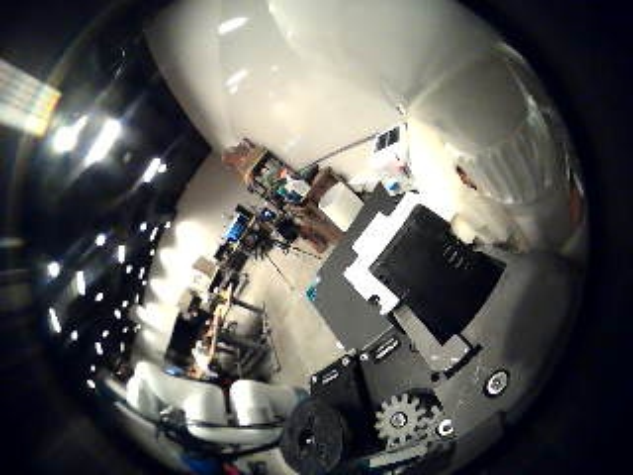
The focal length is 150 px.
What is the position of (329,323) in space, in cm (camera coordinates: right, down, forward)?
(5.0, 31.6, 47.5)

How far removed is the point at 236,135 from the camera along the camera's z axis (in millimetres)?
2015

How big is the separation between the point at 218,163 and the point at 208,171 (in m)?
0.479

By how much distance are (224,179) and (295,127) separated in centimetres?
501.7

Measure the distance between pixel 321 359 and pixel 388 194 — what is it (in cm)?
147.9

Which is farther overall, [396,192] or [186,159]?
[186,159]

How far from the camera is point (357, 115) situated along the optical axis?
70.7 cm

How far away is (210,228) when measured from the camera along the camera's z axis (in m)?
4.776

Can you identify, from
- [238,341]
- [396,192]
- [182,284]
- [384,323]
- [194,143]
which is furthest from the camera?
[182,284]

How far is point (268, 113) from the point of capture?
1122 millimetres

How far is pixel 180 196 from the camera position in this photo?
4.288 metres

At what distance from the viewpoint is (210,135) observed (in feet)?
9.272

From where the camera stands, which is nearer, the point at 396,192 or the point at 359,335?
the point at 359,335

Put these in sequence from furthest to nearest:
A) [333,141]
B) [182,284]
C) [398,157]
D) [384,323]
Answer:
[182,284]
[333,141]
[398,157]
[384,323]

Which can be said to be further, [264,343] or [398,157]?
[264,343]

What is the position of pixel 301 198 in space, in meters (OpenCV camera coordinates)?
(-0.122, -0.318, 1.346)

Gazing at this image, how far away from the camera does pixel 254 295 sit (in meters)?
3.123

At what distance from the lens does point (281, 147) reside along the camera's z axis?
160.5cm

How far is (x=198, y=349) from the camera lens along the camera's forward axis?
3.308 feet

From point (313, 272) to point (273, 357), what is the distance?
1282 mm

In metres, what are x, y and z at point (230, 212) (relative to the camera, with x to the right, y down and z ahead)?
(-3.085, -0.761, 4.989)

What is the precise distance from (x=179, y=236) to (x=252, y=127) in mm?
5282

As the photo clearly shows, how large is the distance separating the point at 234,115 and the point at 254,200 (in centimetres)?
404.5
